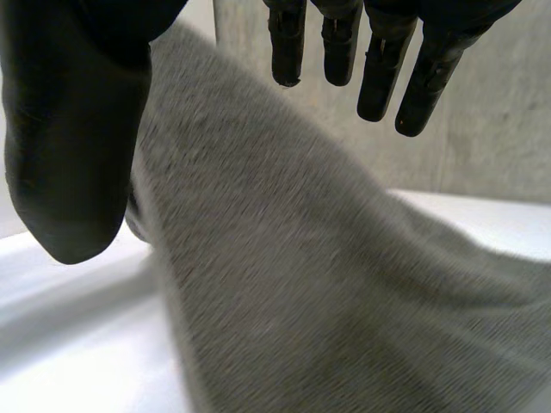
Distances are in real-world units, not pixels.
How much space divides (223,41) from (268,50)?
0.15m

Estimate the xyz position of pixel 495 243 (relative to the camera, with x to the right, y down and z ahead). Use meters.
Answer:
(0.328, 0.059, 0.494)

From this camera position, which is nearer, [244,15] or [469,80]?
[469,80]

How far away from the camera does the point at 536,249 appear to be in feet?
1.54

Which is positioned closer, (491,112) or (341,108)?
(491,112)

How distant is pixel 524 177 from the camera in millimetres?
595

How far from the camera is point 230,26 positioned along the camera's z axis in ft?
2.87

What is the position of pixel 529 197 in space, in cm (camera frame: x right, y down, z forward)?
(45.7, -1.1, 59.7)

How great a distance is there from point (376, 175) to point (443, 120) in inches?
6.84

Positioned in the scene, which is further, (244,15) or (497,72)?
(244,15)

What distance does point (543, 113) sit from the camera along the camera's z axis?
1.829 ft

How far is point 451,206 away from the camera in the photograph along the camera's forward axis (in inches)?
24.69

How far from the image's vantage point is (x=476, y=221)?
56.1 centimetres

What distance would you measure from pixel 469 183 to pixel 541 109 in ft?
0.54

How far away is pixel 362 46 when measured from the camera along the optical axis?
2.282 feet

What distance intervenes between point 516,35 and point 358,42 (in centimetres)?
27.1

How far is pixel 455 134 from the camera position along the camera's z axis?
25.21 inches
